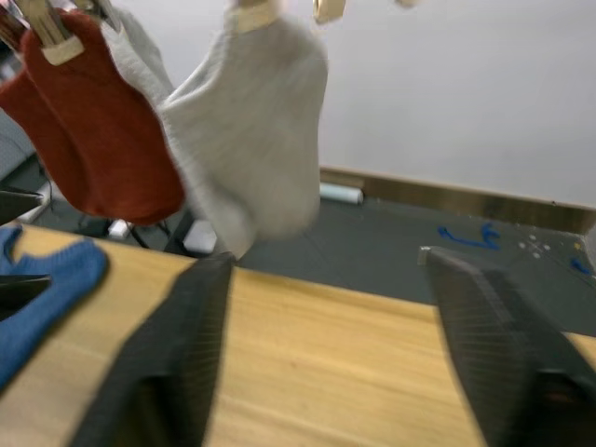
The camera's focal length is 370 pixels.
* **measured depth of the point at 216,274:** 8.5 centimeters
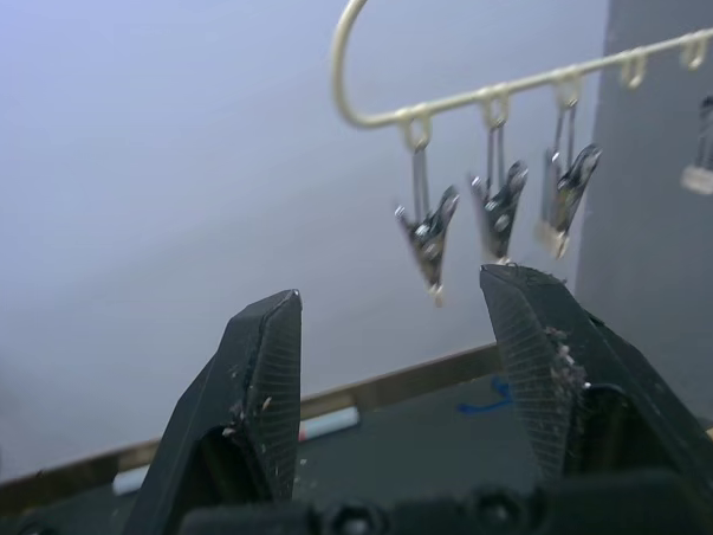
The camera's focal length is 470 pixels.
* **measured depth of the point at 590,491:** 5.2 centimeters
